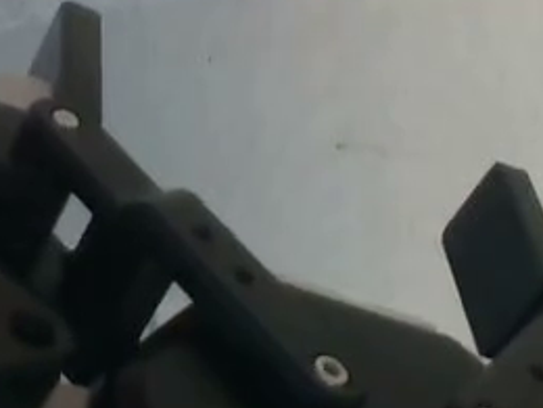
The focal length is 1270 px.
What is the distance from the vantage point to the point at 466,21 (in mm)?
406

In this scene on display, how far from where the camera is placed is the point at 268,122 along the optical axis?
0.422 m

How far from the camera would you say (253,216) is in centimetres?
44.8

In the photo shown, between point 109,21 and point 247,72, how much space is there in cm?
4.8

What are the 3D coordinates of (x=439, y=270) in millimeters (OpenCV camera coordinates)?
(61, 25, 477)

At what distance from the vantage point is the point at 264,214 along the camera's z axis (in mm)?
449

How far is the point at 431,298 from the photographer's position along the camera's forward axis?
1.600 feet

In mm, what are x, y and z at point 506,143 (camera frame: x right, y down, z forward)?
(78, -20, 441)

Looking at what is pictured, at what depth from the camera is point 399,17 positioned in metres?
0.401

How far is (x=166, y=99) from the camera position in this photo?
410 millimetres

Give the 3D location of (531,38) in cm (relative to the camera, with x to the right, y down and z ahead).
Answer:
(8.0, -5.1, 41.3)

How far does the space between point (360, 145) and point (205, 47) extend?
0.068 meters

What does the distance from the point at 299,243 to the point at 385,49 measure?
85 mm

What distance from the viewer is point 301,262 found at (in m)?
0.467

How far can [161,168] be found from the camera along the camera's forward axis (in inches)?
16.87
